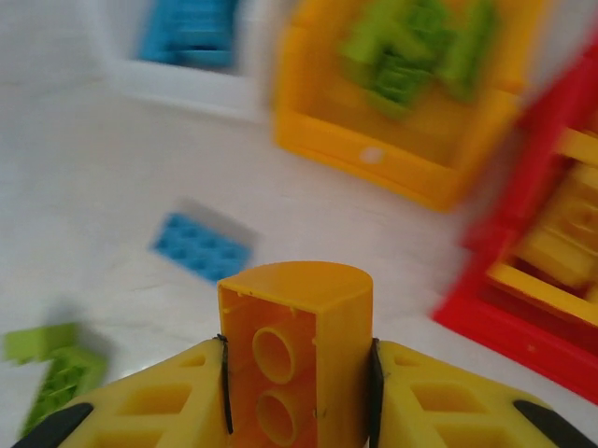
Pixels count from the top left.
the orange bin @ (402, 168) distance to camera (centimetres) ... 21.6
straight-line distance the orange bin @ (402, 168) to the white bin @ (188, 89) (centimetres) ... 15.2
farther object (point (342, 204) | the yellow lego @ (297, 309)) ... point (342, 204)
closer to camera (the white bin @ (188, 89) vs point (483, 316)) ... point (483, 316)
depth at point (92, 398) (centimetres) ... 6.5
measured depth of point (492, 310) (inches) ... 7.5
